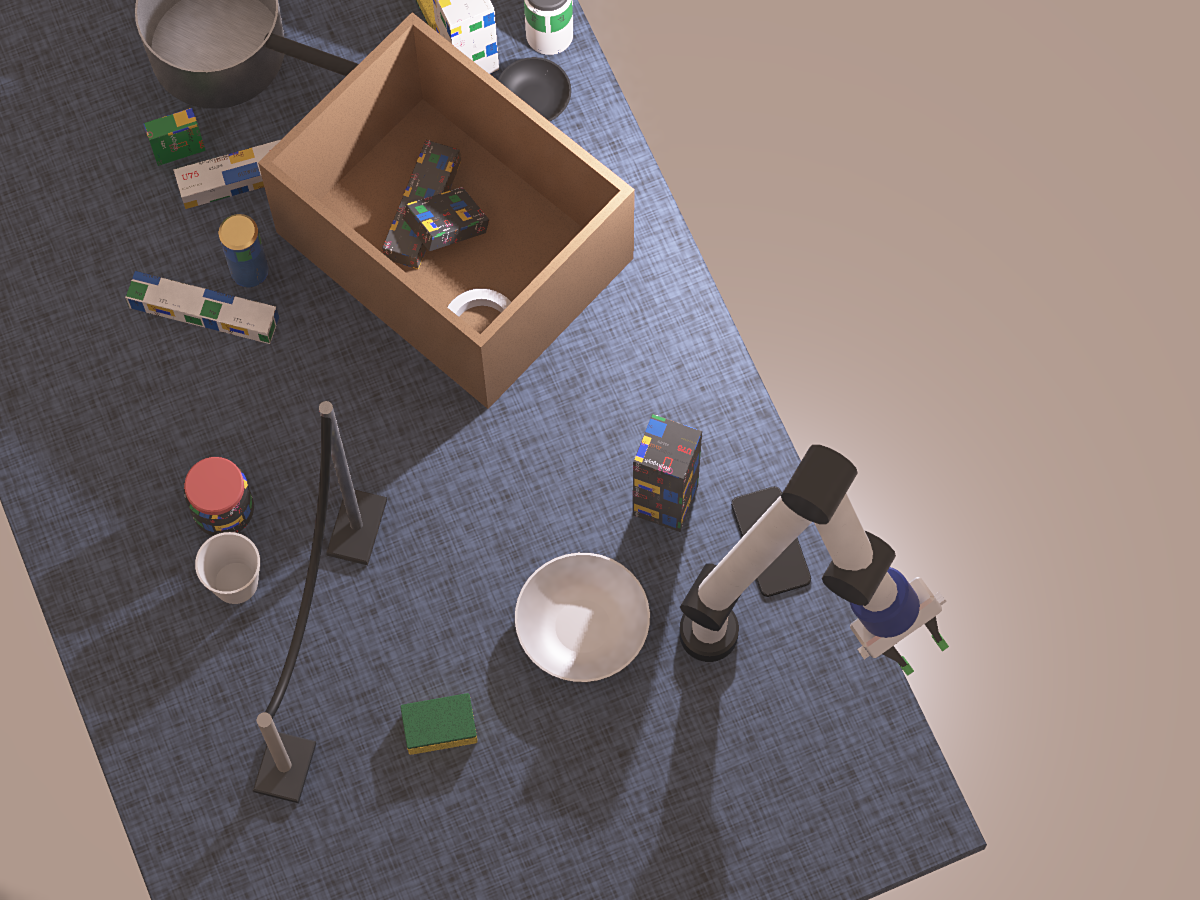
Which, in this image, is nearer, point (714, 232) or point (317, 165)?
point (317, 165)

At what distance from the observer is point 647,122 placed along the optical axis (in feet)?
16.758

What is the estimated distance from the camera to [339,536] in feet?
12.592

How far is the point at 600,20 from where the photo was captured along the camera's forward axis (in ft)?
16.995

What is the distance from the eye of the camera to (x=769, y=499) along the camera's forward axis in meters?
3.860

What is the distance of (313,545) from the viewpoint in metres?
3.590

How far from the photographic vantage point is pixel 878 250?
5.018 meters

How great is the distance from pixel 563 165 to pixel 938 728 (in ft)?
4.384

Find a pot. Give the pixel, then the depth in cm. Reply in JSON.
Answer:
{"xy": [221, 48], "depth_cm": 410.8}

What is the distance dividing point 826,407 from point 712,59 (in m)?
0.695

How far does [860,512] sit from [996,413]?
297mm

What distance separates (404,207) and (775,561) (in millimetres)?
715

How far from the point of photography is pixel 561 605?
12.512ft

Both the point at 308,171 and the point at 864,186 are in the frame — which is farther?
the point at 864,186

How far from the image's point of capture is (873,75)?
5.138 metres

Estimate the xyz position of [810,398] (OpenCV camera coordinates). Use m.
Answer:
(0.360, -0.088, 4.922)

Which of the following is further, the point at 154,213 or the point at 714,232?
the point at 714,232

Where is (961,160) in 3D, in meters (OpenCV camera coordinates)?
(0.639, -0.512, 5.078)
